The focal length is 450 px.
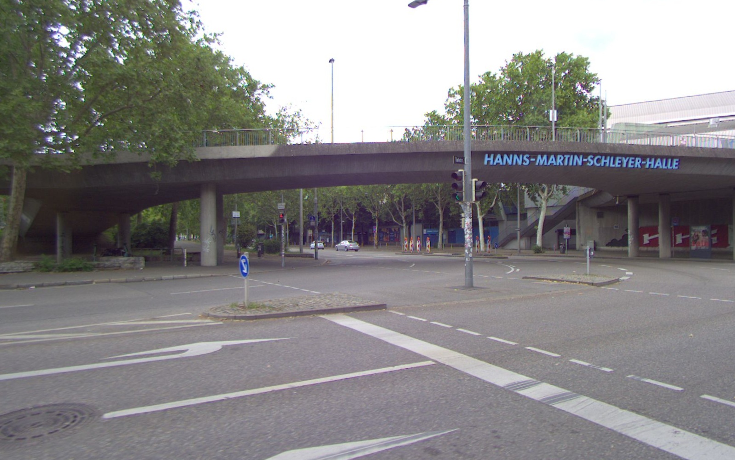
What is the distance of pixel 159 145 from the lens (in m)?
16.0

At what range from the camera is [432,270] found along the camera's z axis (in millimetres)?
18283

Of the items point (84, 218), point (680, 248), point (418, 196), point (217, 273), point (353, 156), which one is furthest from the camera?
point (418, 196)

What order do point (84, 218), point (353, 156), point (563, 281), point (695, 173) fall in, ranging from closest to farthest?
point (563, 281), point (353, 156), point (695, 173), point (84, 218)

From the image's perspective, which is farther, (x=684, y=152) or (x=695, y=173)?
(x=695, y=173)

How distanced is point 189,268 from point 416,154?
12.8 metres

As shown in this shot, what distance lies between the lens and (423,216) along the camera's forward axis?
72.4m

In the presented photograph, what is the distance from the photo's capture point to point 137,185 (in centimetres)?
2427

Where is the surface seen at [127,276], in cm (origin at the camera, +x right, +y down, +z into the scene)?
(-881, 163, 1642)

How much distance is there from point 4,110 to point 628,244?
43.5 meters

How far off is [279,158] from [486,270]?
1159 centimetres

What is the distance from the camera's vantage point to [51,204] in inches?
1160

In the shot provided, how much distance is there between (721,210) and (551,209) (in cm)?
2139

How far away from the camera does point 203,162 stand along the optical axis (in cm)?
2231

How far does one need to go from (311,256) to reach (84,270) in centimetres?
1532

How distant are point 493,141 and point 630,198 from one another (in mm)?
22302

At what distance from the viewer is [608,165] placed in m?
27.7

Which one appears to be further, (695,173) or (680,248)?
(680,248)

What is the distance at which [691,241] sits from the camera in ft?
120

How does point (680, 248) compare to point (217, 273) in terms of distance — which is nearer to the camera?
point (217, 273)

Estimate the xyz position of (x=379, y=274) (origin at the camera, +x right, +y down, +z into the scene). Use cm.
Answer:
(43, 156, 1633)

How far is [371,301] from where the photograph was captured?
9.15 meters

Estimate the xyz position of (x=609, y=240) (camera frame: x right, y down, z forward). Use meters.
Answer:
(26.76, 1.13, 50.87)
